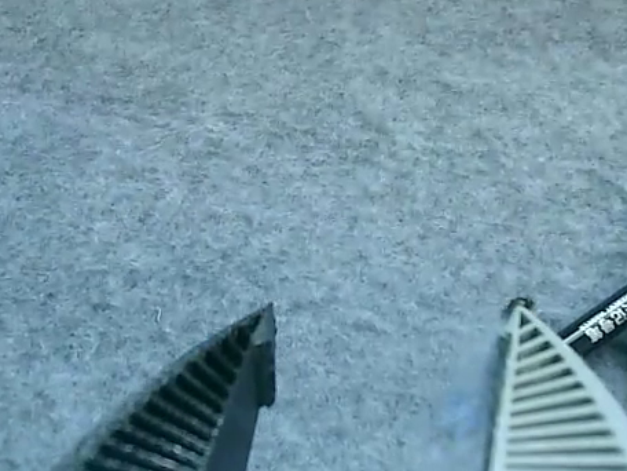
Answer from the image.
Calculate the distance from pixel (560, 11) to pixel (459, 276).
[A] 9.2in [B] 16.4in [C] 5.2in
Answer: [C] 5.2in
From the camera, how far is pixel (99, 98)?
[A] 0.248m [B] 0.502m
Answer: [A] 0.248m
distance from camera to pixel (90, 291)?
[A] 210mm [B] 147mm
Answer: [A] 210mm
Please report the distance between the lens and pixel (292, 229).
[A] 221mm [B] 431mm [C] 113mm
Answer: [A] 221mm
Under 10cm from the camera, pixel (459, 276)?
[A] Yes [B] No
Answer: [B] No
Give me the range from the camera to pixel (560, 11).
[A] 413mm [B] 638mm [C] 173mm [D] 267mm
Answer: [D] 267mm
